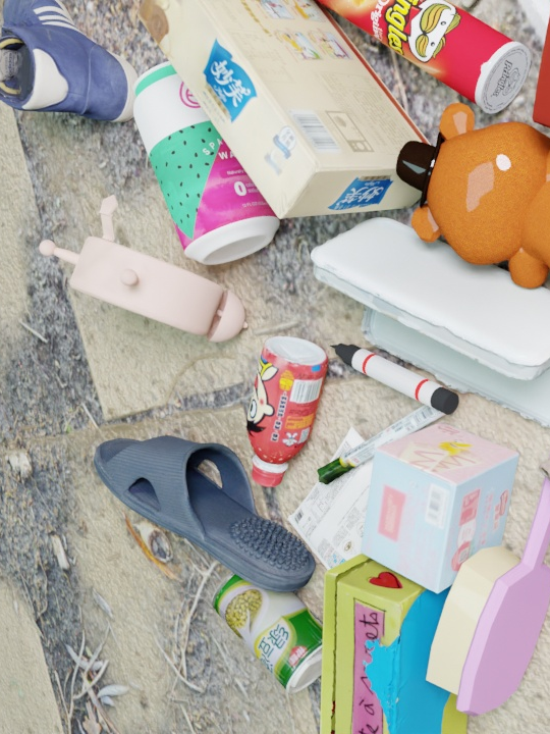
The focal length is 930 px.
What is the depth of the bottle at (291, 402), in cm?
84.9
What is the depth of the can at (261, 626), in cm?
90.2
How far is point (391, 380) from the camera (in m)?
0.77
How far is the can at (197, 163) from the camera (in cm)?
82.9
